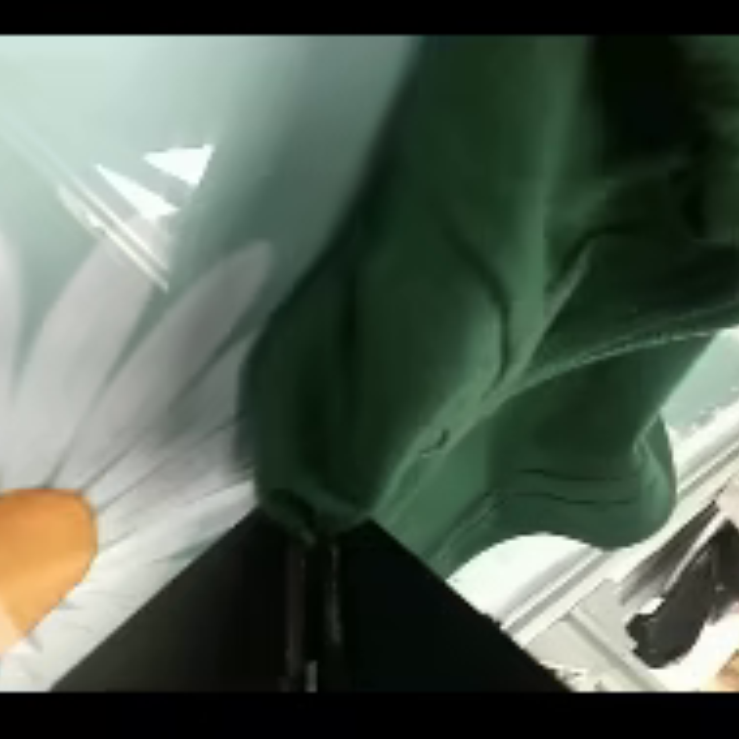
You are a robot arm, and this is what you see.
How far away from the viewer does point (123, 115) sit? A rough figure will do. Use a full sentence.

Point (123, 115) sits 10cm from the camera.

Point (119, 424) is how far from the camera? A rough figure will do. Use a full sentence.

The distance between the camera and point (119, 424) comes out to 13cm.

Estimate the distance from the camera to point (56, 295). A rough figure will do. Use a full sentence.

Measured from the camera, point (56, 295) is 11cm away.

Check: point (13, 428) nearer than 20cm to camera? Reply YES or NO.

YES.

Range to point (201, 271)? A rough figure will do. Use a full sentence.

The distance from the camera to point (201, 271) is 12cm.

What distance separates point (209, 138) from the camera? A rough figure will do. Use a full sentence.

Point (209, 138) is at a depth of 11cm.

